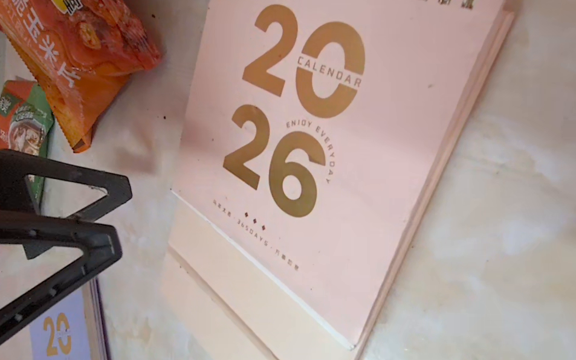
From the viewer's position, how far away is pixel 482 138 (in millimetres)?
149

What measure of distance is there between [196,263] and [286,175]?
97mm

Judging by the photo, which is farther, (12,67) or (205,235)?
(12,67)

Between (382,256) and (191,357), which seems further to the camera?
(191,357)

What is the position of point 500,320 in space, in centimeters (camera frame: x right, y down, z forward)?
(7.7, 4.8, 14.3)

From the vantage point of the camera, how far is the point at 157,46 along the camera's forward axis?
0.286 meters

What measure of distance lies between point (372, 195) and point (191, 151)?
130 mm

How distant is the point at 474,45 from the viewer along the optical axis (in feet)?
0.460

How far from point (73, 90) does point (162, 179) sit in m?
0.088

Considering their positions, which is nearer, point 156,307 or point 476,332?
point 476,332

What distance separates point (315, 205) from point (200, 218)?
0.096m

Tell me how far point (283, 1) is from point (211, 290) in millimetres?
156

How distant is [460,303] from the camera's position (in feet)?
0.499

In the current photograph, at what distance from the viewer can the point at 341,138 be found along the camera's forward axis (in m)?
0.176

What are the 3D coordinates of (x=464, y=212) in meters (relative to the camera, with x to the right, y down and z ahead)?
(0.067, 0.012, 0.152)

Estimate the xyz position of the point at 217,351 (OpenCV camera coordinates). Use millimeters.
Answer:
(-43, 99, 243)

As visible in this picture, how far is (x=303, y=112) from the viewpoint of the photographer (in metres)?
0.191

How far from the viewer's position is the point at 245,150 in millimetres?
218

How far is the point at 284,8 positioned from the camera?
7.74 inches

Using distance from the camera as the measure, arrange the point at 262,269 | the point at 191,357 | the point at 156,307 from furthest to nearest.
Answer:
the point at 156,307
the point at 191,357
the point at 262,269

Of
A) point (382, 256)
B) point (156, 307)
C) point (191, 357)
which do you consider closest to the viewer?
point (382, 256)

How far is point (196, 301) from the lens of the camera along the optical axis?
25.6cm

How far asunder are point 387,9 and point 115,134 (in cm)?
24.0
